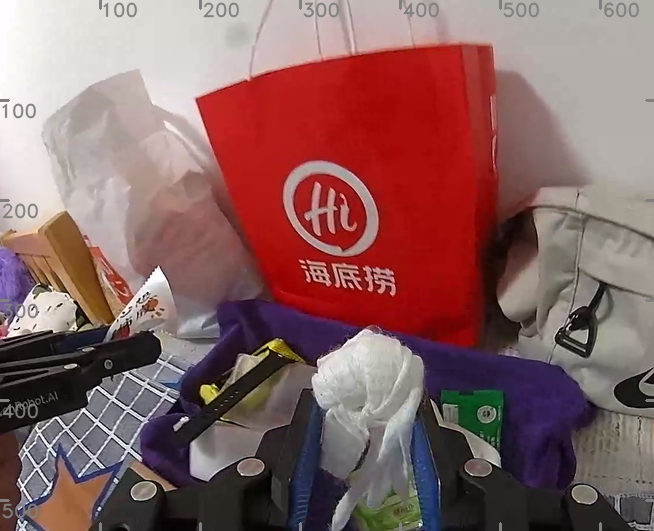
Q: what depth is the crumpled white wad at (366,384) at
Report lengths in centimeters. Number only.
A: 9.5
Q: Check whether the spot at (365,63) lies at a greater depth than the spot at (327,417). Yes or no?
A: Yes
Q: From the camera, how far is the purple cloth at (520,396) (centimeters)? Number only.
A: 24.7
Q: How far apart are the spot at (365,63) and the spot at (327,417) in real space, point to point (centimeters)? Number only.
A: 20.6
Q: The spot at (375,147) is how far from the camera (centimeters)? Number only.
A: 23.3
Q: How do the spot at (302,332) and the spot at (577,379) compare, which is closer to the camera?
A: spot at (577,379)
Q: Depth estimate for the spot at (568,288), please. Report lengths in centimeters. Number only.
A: 22.9
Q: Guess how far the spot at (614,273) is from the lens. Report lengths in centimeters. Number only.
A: 19.0
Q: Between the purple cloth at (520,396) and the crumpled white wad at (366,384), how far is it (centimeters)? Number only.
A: 22.4
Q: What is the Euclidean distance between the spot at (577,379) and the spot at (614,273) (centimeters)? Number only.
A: 9.5
